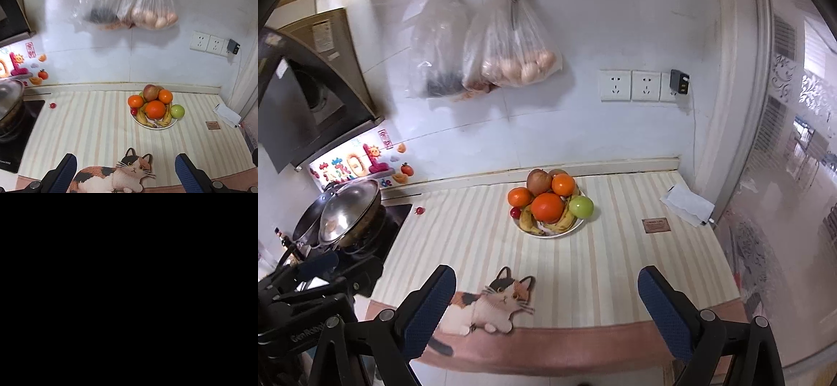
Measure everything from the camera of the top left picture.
What width must the gripper clear to close on the red apple at (150, 92)?
1) 33 millimetres
2) 225 millimetres
3) 62 millimetres
4) 118 millimetres
Answer: 3
Which is closer to the camera if you compare the small brown card at (212, 125) and the cat-shaped mat at (114, 176)?
1) the cat-shaped mat
2) the small brown card
Answer: 1
